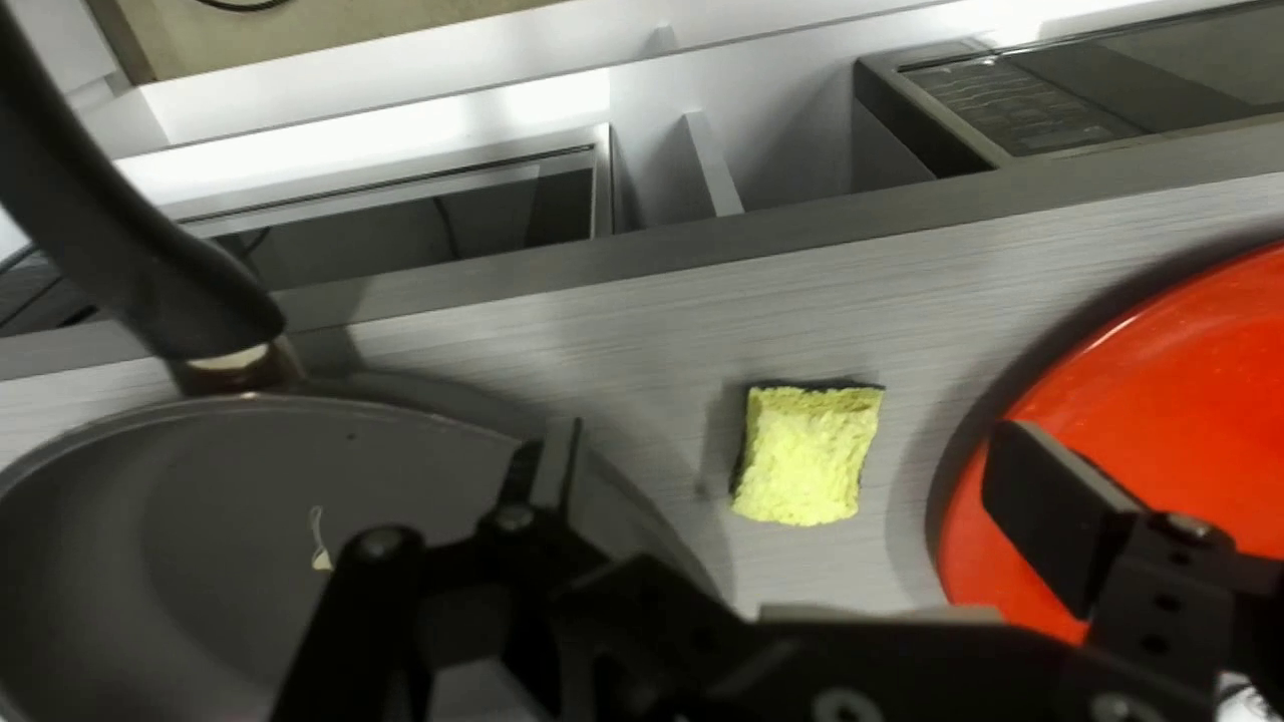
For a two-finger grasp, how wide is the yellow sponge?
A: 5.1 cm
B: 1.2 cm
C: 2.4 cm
A

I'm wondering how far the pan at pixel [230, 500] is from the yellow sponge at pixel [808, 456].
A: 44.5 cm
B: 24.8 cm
B

